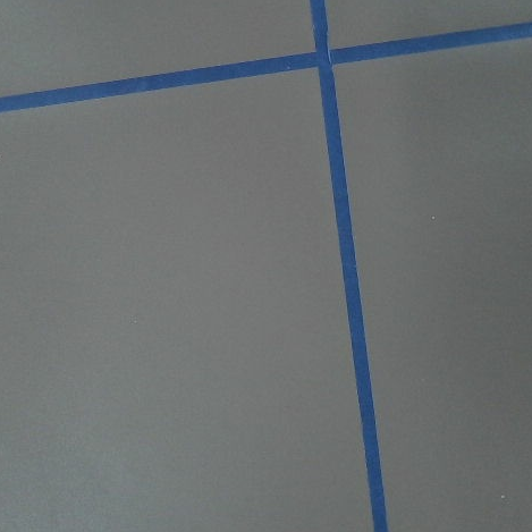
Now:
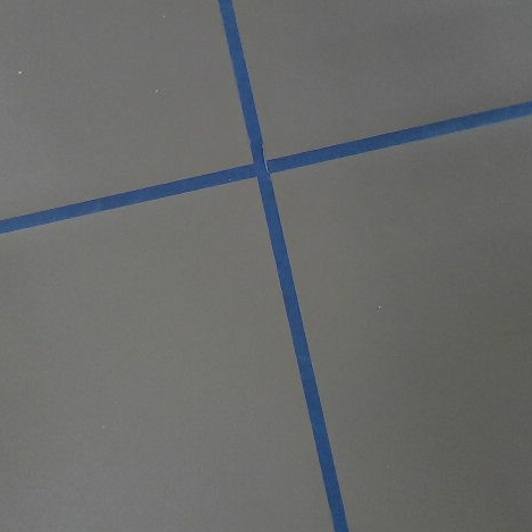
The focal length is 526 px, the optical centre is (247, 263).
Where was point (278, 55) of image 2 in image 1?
out of view
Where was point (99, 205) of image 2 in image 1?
[144, 84]
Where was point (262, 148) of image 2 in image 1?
[326, 35]
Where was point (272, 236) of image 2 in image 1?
[328, 133]
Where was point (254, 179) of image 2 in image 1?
[315, 69]
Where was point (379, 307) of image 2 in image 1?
[432, 217]
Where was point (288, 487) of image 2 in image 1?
[321, 392]
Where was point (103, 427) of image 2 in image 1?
[135, 320]
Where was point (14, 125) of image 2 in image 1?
out of view
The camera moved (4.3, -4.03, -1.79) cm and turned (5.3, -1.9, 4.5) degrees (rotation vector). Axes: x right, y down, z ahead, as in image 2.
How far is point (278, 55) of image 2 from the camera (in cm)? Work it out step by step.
Match in image 1: out of view, so can't triangulate
Depth by eye ≈ 38.4 cm
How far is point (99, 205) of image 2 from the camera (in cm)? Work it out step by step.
Match in image 1: (144, 84)
Lens distortion: small
Corrected for the turn = (144, 84) rotated by (-5.3, 1.9, -4.5) degrees = (153, 145)
Shift in y = 145 - 205 = -60 px
Pixels from centre = 145 - 263 = -118 px
Depth = (focal length · move down - pixels from centre · move ahead) / shift = (526 · (-4.03) - (-118) · (-1.79)) / (-60) = (-2119.78 - 211.22) / (-60) = -2331 / (-60) = 38.9 cm
